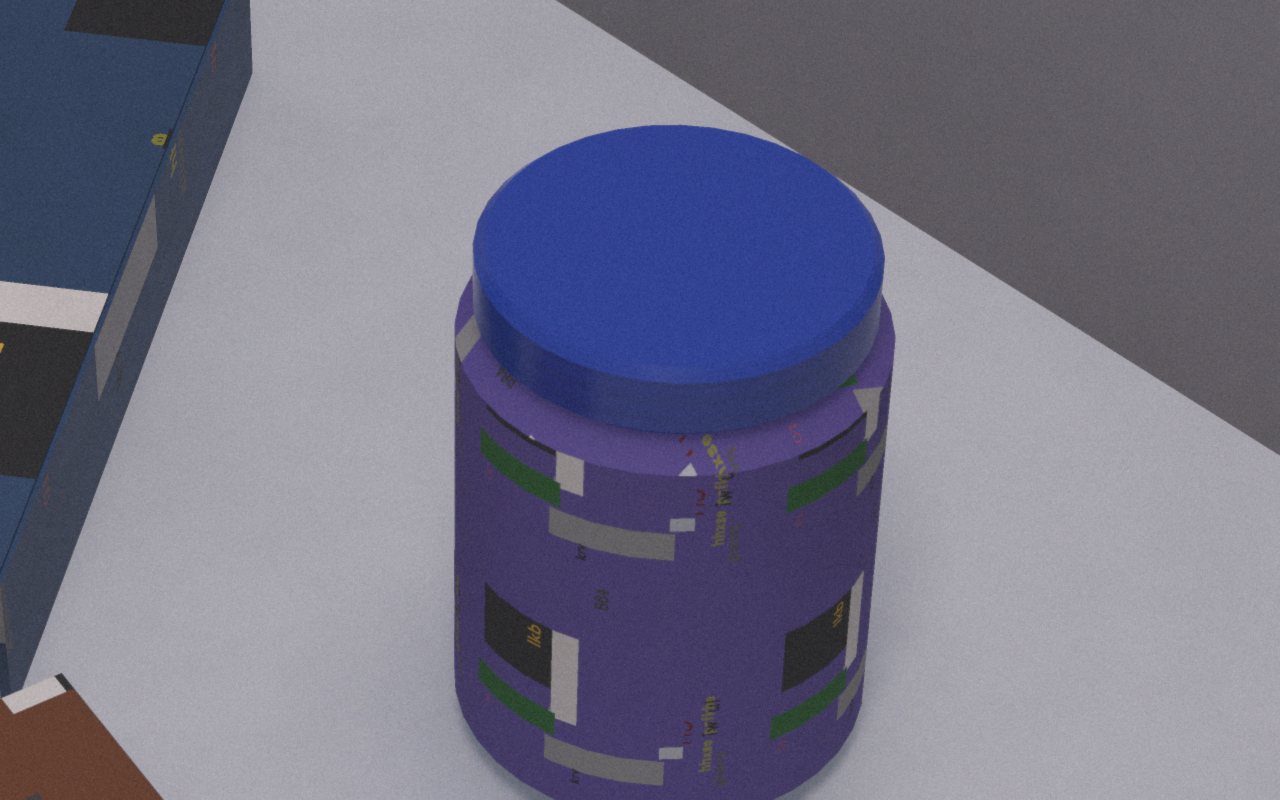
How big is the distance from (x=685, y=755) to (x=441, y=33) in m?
0.262

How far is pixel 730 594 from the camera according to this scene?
71.3 cm

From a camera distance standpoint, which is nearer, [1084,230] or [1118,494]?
[1118,494]

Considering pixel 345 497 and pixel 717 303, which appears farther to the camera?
pixel 345 497

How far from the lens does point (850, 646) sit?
74.7cm

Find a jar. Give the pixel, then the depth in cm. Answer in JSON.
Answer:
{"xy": [668, 466], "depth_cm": 69.3}

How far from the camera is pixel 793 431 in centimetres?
69.8

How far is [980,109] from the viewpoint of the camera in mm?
1131

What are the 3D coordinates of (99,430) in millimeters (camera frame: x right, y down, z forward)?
(-109, 6, 818)

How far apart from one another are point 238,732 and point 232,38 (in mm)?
196

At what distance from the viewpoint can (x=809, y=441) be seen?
0.699 metres

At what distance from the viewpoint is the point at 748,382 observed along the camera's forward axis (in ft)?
2.250

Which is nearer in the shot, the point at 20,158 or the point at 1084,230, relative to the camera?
the point at 20,158

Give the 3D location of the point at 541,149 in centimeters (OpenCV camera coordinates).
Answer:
(-2.2, -5.6, 91.3)

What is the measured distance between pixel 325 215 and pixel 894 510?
0.152 meters

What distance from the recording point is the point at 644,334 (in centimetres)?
69.0

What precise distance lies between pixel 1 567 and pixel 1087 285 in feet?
1.486

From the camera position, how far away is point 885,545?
816 mm
